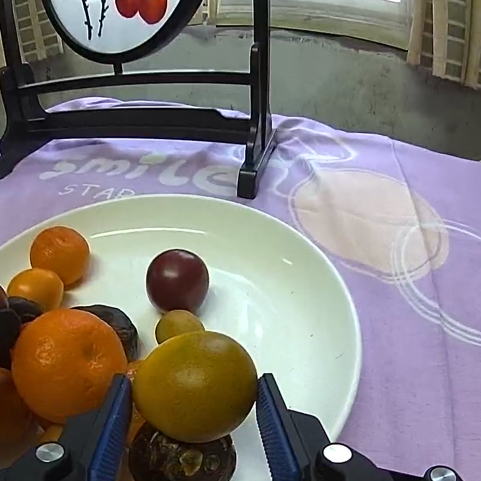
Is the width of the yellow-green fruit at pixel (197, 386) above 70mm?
No.
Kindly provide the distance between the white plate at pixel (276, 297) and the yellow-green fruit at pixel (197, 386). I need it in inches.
Approximately 5.3in.
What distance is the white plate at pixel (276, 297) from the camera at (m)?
Approximately 0.227m.
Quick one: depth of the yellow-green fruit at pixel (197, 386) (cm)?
Approximately 10.6cm.
